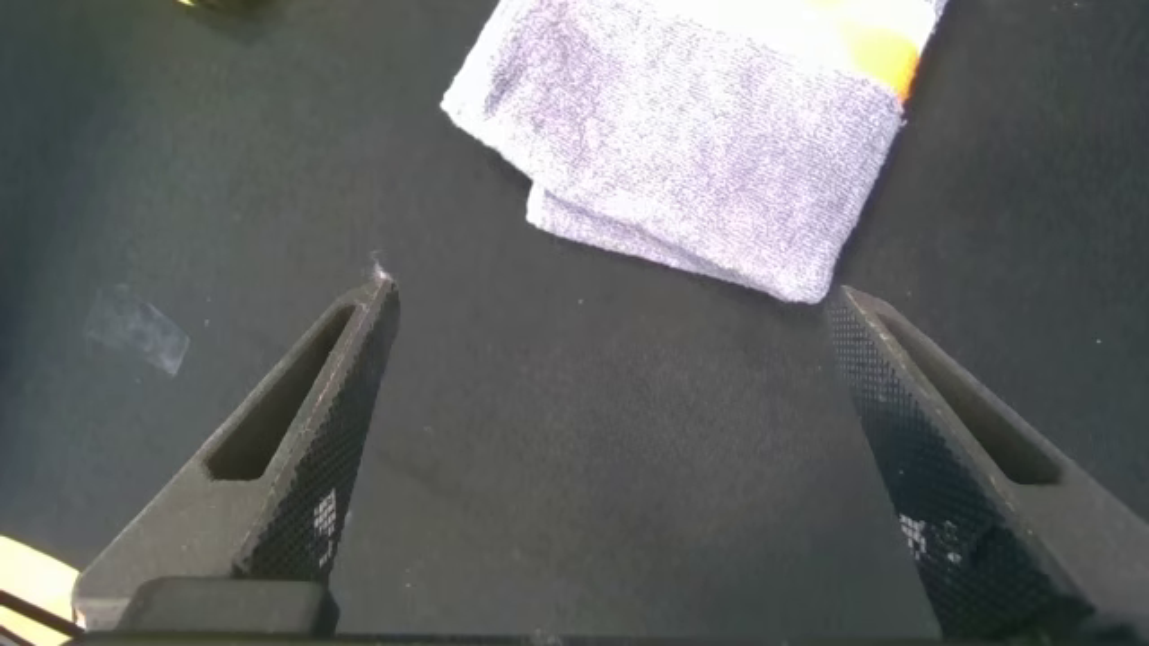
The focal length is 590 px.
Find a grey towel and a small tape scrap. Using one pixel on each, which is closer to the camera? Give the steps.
Grey towel: pixel (692, 124), depth ≈ 23.4 cm
Small tape scrap: pixel (133, 331), depth ≈ 31.5 cm
Comparison: 23.4 < 31.5
Closer to the camera: grey towel
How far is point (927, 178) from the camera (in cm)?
26.7
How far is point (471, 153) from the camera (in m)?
0.290
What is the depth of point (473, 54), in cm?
22.9
